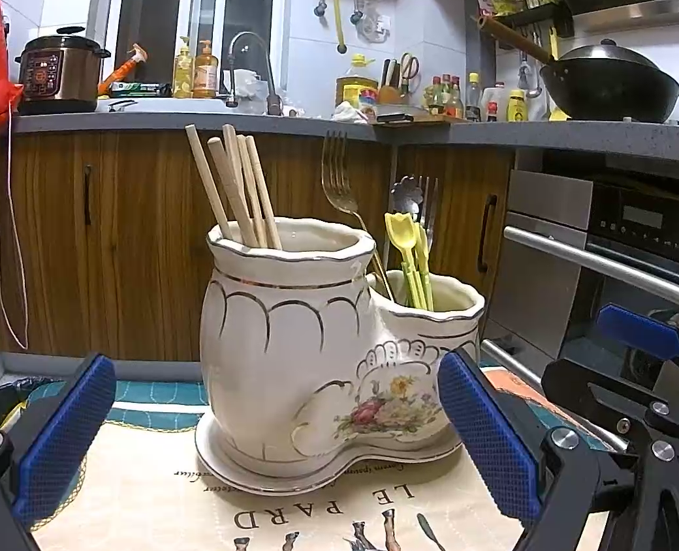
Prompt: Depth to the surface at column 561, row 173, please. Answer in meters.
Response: About 0.598 meters from the camera.

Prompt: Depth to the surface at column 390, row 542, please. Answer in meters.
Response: About 0.187 meters from the camera.

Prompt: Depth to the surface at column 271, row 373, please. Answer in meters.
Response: About 0.176 meters from the camera.

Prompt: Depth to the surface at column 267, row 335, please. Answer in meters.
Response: About 0.173 meters from the camera.

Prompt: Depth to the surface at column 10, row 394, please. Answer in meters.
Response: About 0.513 meters from the camera.

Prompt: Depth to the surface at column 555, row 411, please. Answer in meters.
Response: About 0.313 meters from the camera.

